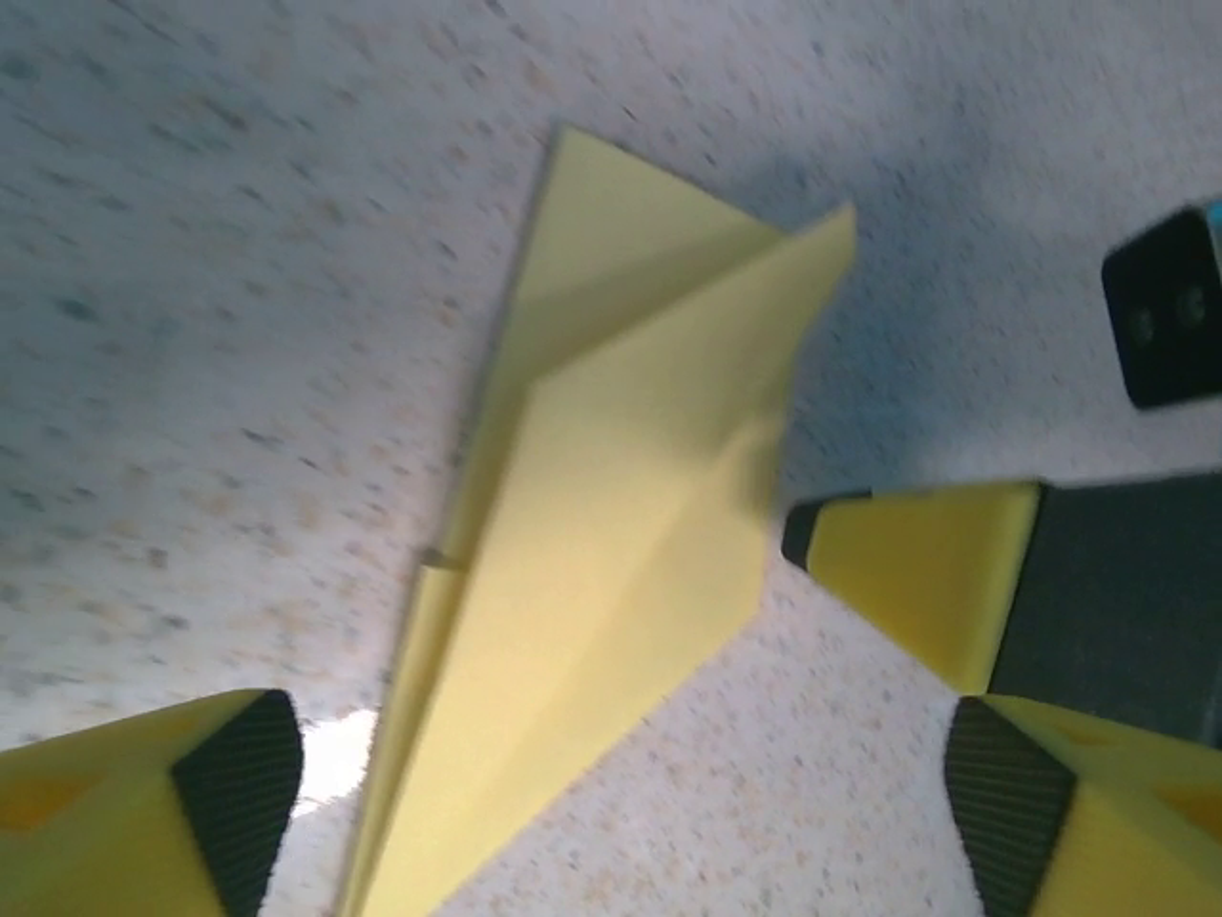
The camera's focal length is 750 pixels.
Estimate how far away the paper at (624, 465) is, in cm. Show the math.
Actual span ≈ 16.0 cm
Edges: (522, 826), (701, 194)
Span in pixels = sqrt((701 - 522)^2 + (826 - 194)^2) = 657 px
Distance = focal length * actual span / span in pixels = 750 * 16.0 / 657 = 18.3 cm
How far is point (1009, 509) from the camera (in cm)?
11.8
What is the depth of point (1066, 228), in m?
0.304
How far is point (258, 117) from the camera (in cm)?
12.8
